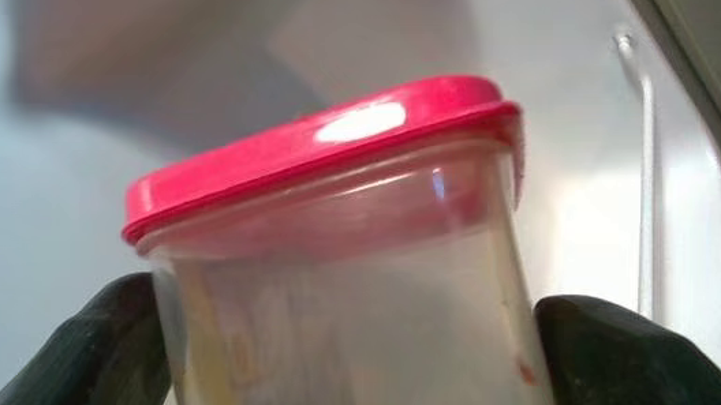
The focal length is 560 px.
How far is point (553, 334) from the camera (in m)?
0.087
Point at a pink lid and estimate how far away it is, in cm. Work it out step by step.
Location: (377, 126)
Edge pixels: (134, 184), (517, 123)
Apparent size = sqrt((517 - 134)**2 + (184 - 123)**2) = 388 px
True size ~ 5.3 cm
Distance from the camera = focal length * true size / apparent size = 560 * 5.3 / 388 = 7.6 cm
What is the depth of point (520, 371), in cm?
8.3
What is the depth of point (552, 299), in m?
0.093
